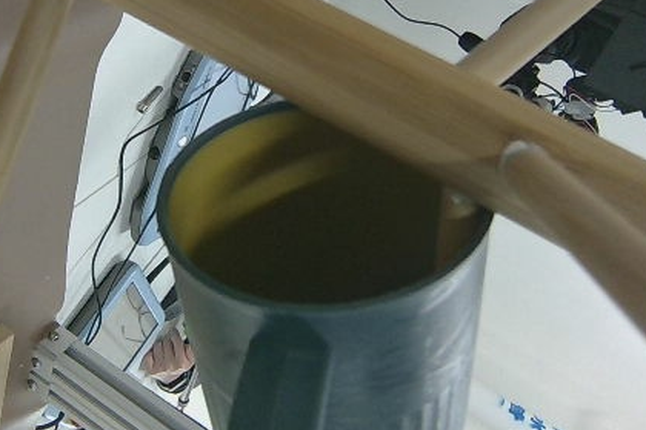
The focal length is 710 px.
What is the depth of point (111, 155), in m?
0.827
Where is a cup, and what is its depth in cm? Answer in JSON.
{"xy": [332, 326], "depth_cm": 12.8}
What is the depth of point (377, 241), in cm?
18.8
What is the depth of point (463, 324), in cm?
14.2
